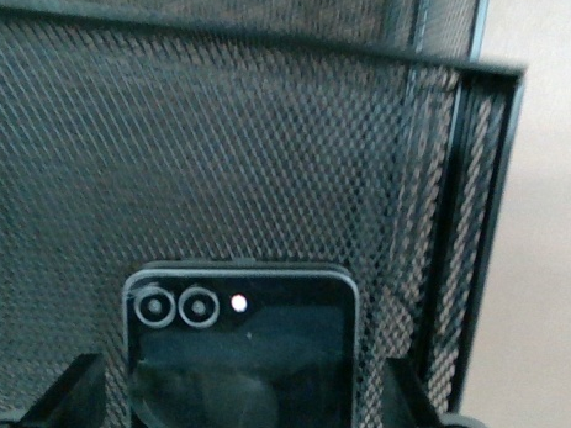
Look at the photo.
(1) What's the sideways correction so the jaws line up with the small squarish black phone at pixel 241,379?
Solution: Best guess: 0.1cm to the left.
